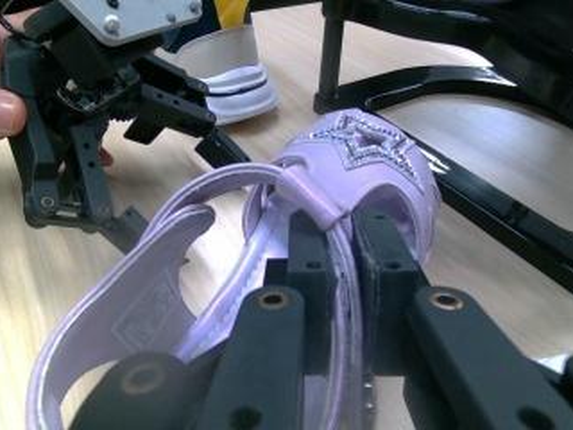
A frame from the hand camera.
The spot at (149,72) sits 9.2 inches from the camera.
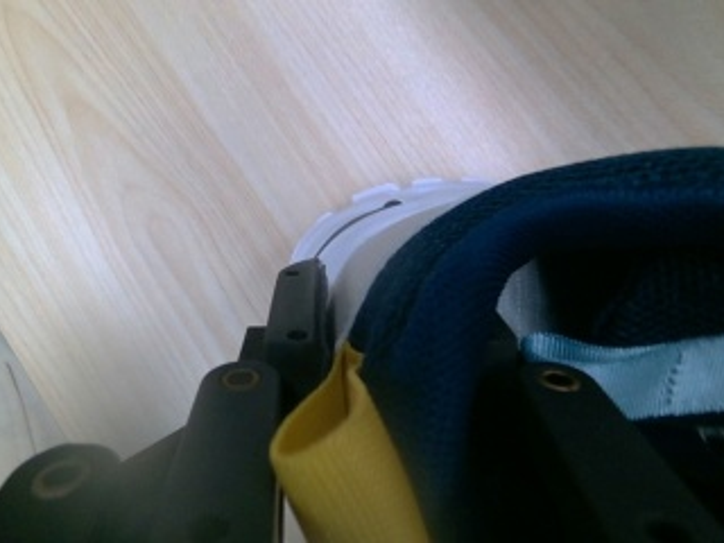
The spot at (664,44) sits 5.8 inches from the camera.
